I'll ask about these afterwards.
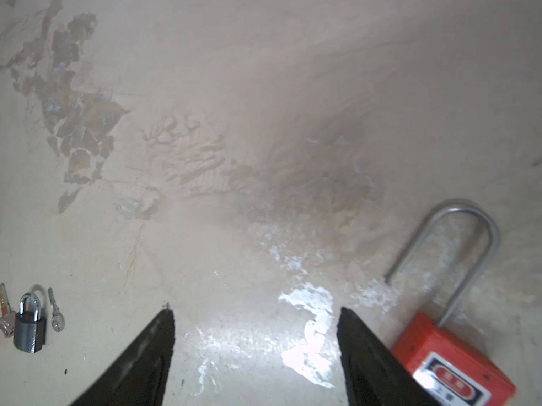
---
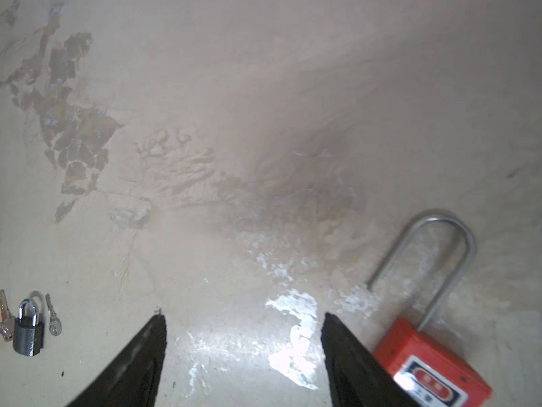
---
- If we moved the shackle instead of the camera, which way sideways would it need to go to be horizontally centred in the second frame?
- Left
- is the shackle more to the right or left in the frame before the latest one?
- Right
